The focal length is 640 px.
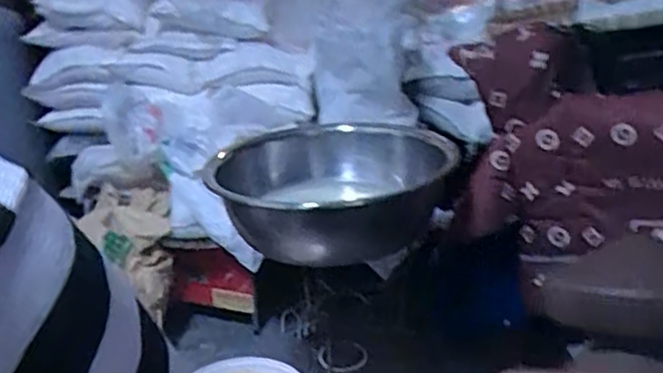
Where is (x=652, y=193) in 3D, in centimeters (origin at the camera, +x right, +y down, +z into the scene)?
(64.1, 1.3, 127.0)

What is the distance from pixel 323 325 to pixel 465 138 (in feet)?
2.660

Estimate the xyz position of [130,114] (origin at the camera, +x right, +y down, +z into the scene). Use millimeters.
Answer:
(-707, -252, 2242)

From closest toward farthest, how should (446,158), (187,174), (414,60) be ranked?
1. (446,158)
2. (187,174)
3. (414,60)

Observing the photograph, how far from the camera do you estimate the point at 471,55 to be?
5.254 feet

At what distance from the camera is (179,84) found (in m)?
2.263

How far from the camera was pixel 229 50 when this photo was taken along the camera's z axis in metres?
2.235

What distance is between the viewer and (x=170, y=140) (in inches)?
82.47

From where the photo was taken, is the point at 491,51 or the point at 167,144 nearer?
the point at 491,51

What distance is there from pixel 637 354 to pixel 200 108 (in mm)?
1619

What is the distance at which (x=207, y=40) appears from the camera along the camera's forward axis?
2283mm

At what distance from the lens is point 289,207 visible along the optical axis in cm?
122.1

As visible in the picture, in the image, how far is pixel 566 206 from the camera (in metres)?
1.413

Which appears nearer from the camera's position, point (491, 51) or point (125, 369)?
point (125, 369)

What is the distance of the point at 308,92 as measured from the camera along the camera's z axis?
7.621 feet

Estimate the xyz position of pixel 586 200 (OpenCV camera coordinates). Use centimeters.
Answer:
(54.9, 2.9, 136.9)

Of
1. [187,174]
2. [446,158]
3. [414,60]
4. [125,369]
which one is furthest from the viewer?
[414,60]

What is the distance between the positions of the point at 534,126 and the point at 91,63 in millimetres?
1665

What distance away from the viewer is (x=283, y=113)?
2.215 m

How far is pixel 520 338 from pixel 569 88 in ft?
1.972

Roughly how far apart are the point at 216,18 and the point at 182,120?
43.3cm

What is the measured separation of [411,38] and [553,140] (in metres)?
0.954

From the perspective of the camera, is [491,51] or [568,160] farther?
[491,51]
